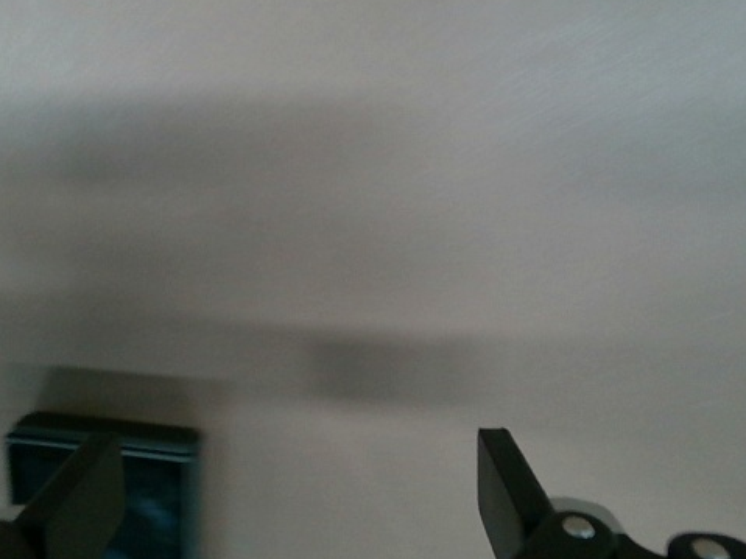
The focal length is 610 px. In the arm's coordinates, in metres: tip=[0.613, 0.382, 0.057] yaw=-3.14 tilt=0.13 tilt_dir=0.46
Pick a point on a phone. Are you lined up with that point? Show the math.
Phone: pixel (144, 508)
Where the gripper would land: (327, 359)
Offset right in the picture ≈ -0.066 m
Offset up in the picture ≈ -0.055 m
Picture right, in the arm's axes = (cos(yaw), sin(yaw)) = (cos(-3.14), sin(-3.14)) = (-1.000, -0.002)
Picture up, in the arm's axes = (-sin(yaw), cos(yaw)) = (0.002, -1.000)
Move = offset right × picture right + offset up × picture up = -0.066 × (-1.000, -0.002) + (-0.055) × (0.002, -1.000) = (0.066, 0.055) m
Goal = tip + move = (0.613, 0.382) + (0.066, 0.055) = (0.679, 0.437) m
Distance to move = √(0.066² + 0.055²) = 0.086 m
Lined up (within 0.02 m)? 0.086 ≥ 0.02, so no
